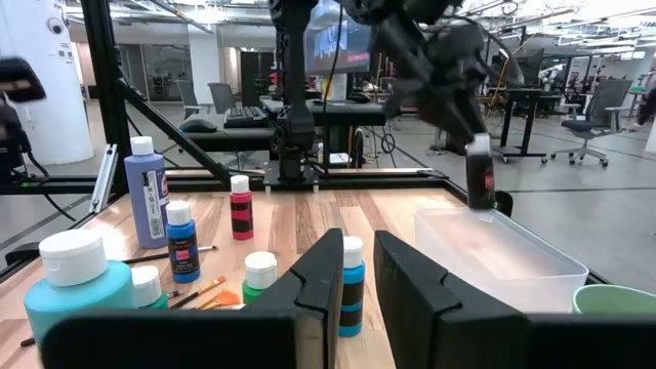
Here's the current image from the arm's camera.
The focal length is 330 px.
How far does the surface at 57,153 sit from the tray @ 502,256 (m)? 3.993 meters
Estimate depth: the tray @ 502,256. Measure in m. 0.484 meters
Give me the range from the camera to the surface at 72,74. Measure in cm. 321.3 centimeters
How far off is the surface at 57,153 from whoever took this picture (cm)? 321.1 centimeters
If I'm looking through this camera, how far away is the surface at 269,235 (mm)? 558 millimeters
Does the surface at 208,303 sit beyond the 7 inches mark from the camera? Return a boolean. True
